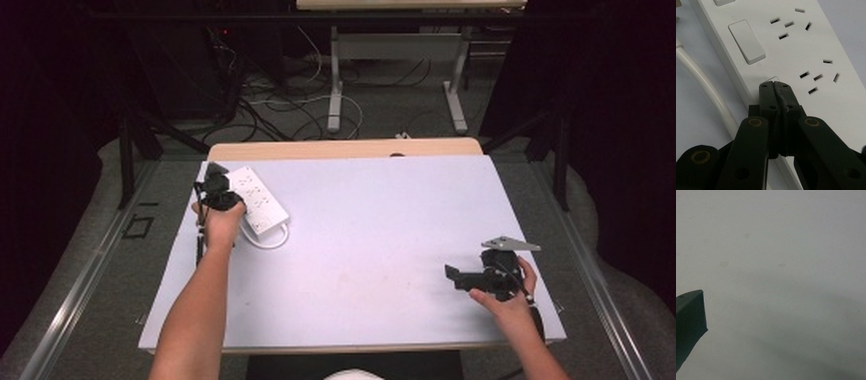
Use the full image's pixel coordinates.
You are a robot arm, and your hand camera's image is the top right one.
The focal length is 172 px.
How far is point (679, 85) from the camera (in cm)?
12.2
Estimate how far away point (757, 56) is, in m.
0.113
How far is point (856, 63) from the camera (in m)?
0.165
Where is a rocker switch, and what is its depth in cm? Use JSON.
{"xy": [746, 42], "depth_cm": 11.4}
